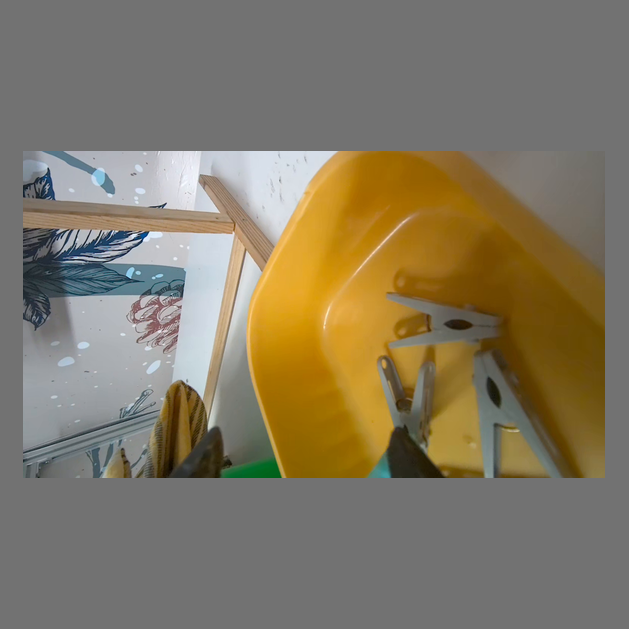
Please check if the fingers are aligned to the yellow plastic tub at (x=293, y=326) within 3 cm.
Yes.
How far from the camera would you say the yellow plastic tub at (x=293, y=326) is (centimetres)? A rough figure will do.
19 cm.
